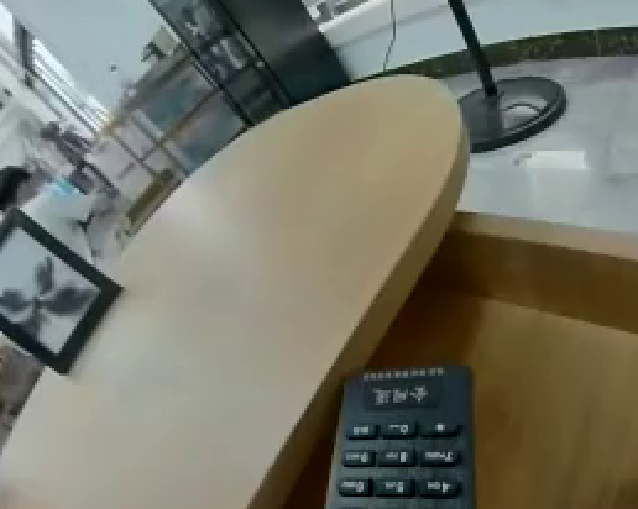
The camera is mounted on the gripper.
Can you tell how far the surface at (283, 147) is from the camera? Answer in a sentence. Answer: The surface at (283, 147) sits about 14 inches away.
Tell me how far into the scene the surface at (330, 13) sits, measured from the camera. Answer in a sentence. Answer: It's roughly 79 inches from the lens.
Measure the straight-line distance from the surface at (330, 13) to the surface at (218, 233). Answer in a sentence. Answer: It's about 84 inches.
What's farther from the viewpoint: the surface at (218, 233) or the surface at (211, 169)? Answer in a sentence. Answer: The surface at (211, 169) is farther.
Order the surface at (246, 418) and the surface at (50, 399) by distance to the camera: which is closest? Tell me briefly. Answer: the surface at (246, 418)
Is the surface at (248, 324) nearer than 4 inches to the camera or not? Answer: nope
